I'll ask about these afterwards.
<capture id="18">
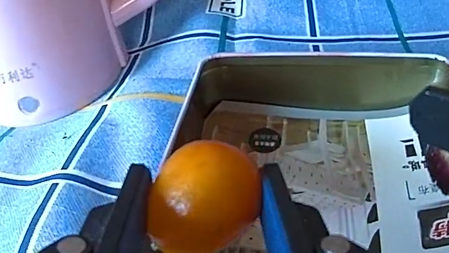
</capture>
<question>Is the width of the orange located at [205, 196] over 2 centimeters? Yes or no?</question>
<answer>yes</answer>
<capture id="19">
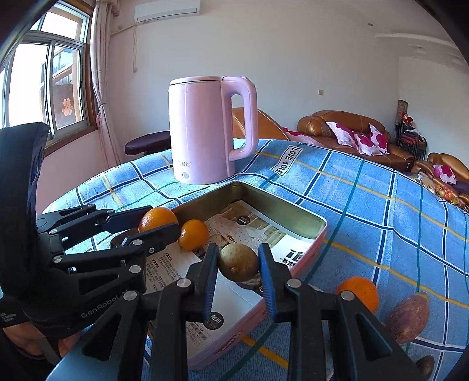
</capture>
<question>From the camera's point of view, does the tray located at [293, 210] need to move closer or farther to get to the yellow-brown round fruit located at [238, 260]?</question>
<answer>closer</answer>
